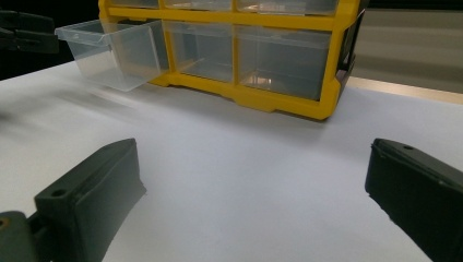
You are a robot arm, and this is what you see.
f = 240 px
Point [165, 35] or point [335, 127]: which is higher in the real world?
Point [165, 35].
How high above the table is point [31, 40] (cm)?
Approximately 10.3 cm.
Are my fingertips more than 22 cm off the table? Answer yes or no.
No.
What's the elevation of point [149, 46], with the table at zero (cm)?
Approximately 7.4 cm.
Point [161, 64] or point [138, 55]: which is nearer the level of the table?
Point [161, 64].
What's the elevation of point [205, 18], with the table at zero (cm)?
Approximately 11.2 cm.
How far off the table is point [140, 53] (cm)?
Approximately 6.9 cm.
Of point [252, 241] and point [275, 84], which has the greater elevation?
Point [275, 84].
